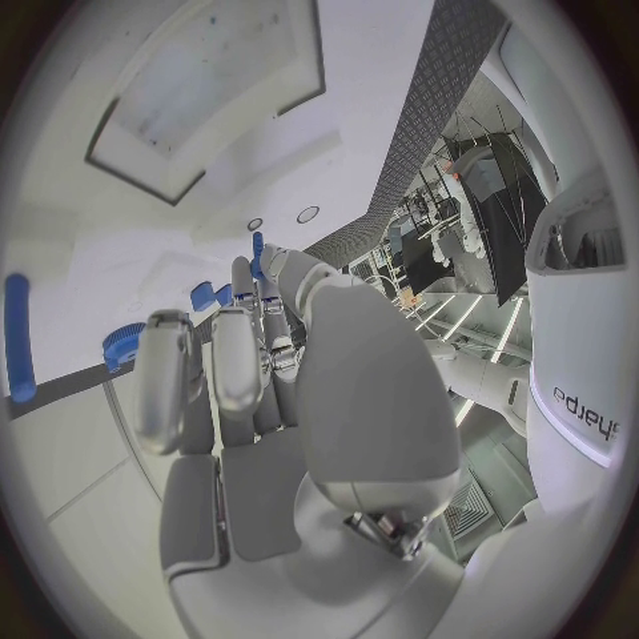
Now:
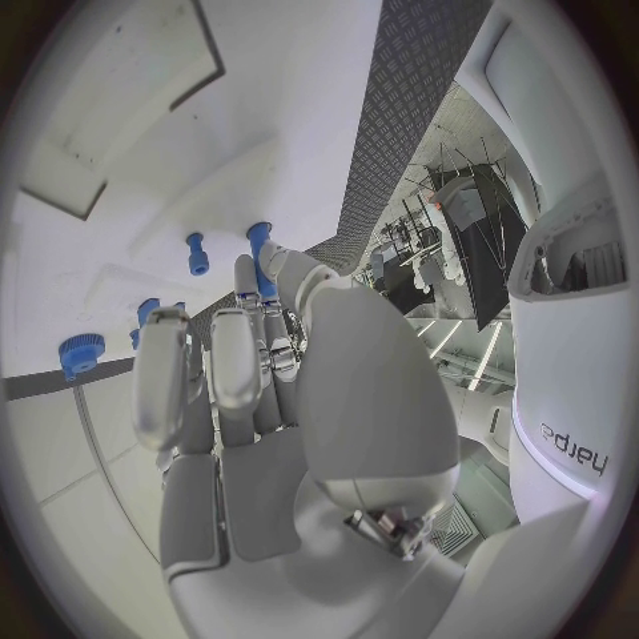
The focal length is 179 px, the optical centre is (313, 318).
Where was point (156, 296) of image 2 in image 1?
[210, 279]
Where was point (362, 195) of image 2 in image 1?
[393, 176]
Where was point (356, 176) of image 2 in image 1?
[389, 161]
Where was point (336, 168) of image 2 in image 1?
[375, 156]
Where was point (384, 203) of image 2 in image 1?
[409, 181]
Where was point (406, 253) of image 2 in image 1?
[424, 226]
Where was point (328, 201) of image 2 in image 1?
[364, 184]
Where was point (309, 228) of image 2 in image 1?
[345, 208]
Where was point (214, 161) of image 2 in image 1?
[286, 155]
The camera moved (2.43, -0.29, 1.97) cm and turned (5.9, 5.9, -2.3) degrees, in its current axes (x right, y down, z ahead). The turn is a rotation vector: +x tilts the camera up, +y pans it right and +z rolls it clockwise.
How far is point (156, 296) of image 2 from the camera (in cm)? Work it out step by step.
Same point in image 1: (210, 279)
Lens distortion: too large to triangulate
Depth ≈ 12.1 cm
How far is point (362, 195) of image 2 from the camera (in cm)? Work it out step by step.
Same point in image 1: (393, 176)
Lens distortion: too large to triangulate
Depth ≈ 16.4 cm
